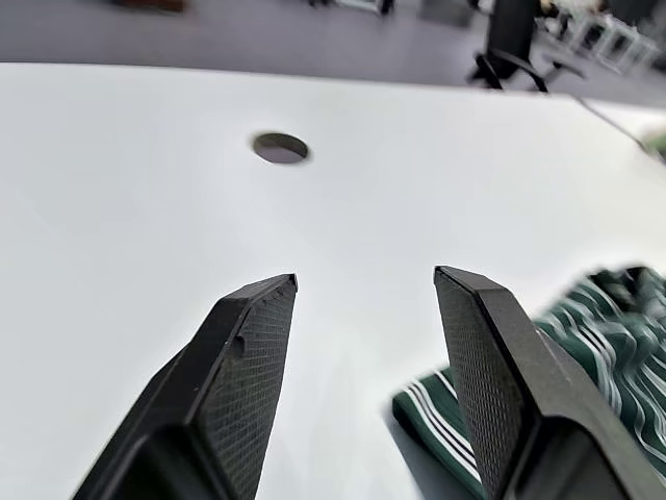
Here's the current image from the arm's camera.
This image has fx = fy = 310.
<question>Need to know the nearer one: the surface at (x=453, y=424) or the surface at (x=278, y=315).
A) the surface at (x=453, y=424) B) the surface at (x=278, y=315)</question>
<answer>B</answer>
<question>Out of the surface at (x=481, y=438) and the surface at (x=253, y=138), which is closer in?
A) the surface at (x=253, y=138) B) the surface at (x=481, y=438)</question>
<answer>B</answer>
<question>Distance, the surface at (x=453, y=424) to the surface at (x=481, y=438)?
A) 3.9 in B) 6.7 in C) 11.5 in</question>
<answer>A</answer>
<question>Please identify which of the surface at (x=538, y=304) and the surface at (x=364, y=421) is nearest the camera.
A) the surface at (x=538, y=304) B) the surface at (x=364, y=421)</question>
<answer>B</answer>
<question>What's the distance from my viewpoint to the surface at (x=449, y=420)?
A) 6.2 in B) 12.0 in C) 23.2 in</question>
<answer>A</answer>
